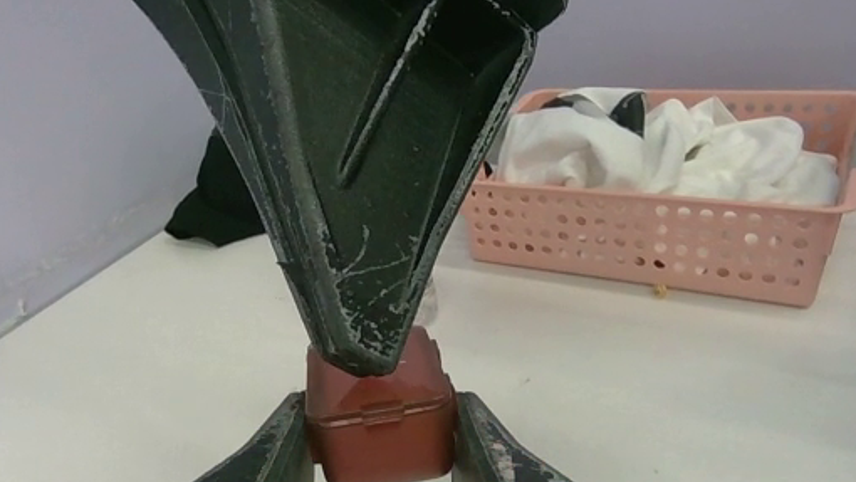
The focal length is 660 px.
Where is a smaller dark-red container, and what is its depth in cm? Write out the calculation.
Pixel: (381, 432)
Endpoints: (309, 425), (454, 397)
Span in pixels = √((454 - 309)² + (425 - 397)²) = 148 px
Real span ≈ 2.7 cm
Depth = focal length · real span / span in pixels = 660 · 2.7 / 148 = 12.0 cm
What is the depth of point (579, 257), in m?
0.525
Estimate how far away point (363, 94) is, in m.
0.129
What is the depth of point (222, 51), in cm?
12.4
